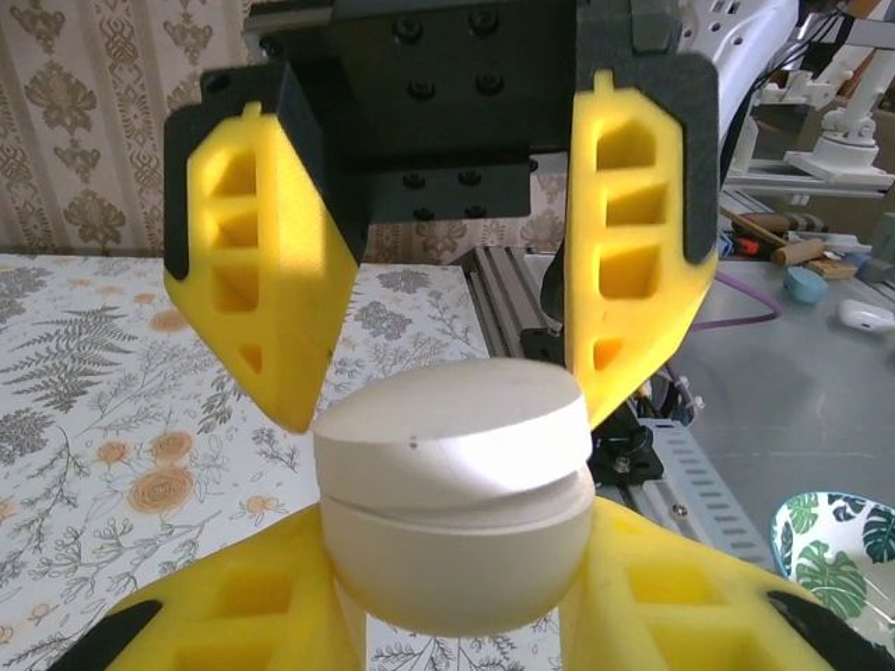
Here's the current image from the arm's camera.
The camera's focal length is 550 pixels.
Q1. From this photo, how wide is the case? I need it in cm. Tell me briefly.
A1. Roughly 3.6 cm.

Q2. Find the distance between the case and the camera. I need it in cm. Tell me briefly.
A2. It's about 6.2 cm away.

